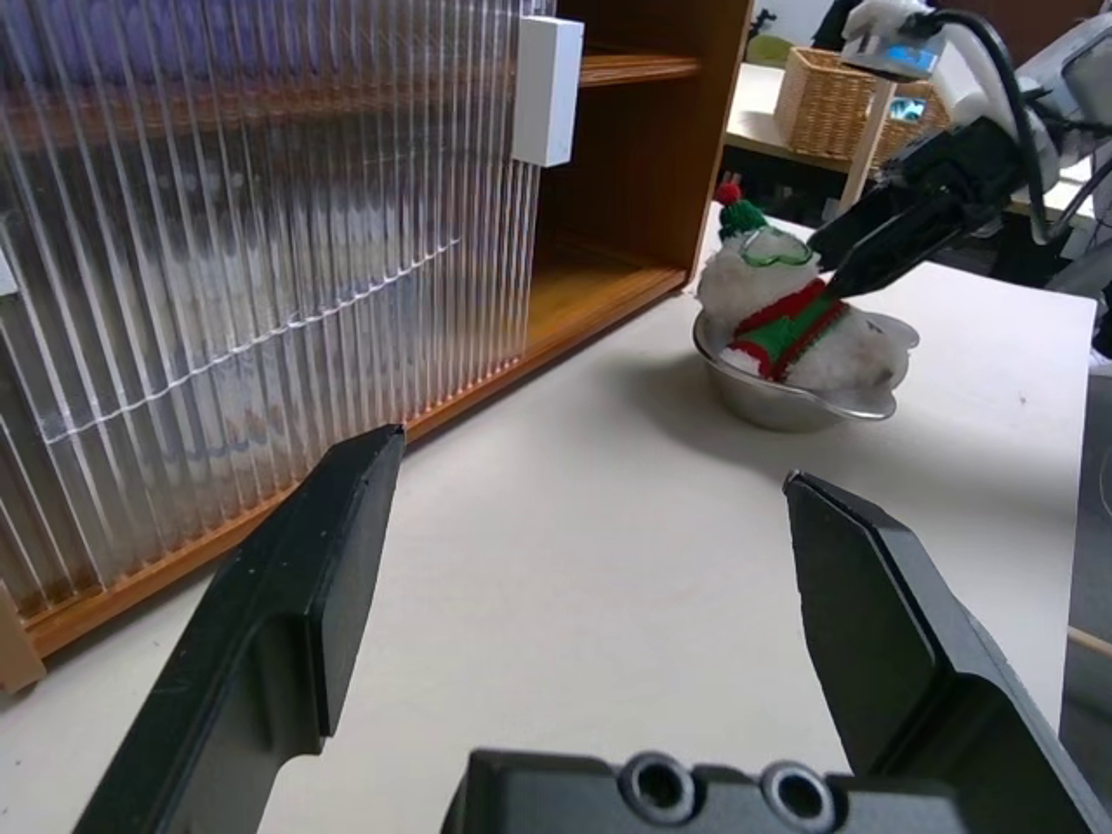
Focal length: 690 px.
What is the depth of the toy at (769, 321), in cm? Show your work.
Physical size ≈ 6.9 cm
Edges: (728, 361), (818, 275)
Size in the image = √((818 - 728)² + (361 - 275)²) = 124 px
Depth = focal length · physical size / size in the image = 690 · 6.9 / 124 = 38.4 cm
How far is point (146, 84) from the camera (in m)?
0.177
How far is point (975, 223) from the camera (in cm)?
33.8
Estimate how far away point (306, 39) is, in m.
0.206
